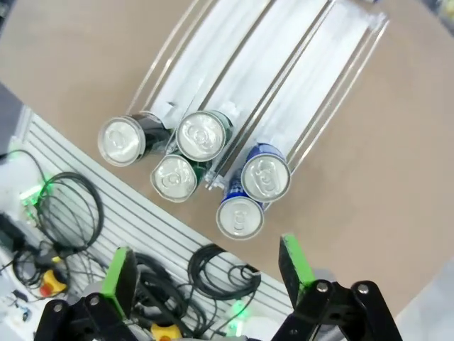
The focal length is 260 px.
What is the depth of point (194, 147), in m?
0.257
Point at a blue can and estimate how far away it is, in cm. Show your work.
Position in the image: (265, 174)
Edges: (244, 166), (289, 181)
Size in pixels = √((289 − 244)² + (181 − 166)²) = 47 px
Actual size ≈ 5.0 cm
Distance from the camera = focal length × actual size ÷ size in pixels = 260 × 5.0 ÷ 47 = 27.7 cm
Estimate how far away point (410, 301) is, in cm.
44.7
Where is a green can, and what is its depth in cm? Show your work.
Position in the image: (203, 131)
Edges: (183, 118), (222, 148)
Size in pixels = √((222 − 183)² + (148 − 118)²) = 49 px
Actual size ≈ 5.0 cm
Distance from the camera = focal length × actual size ÷ size in pixels = 260 × 5.0 ÷ 49 = 26.5 cm
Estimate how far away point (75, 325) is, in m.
0.076
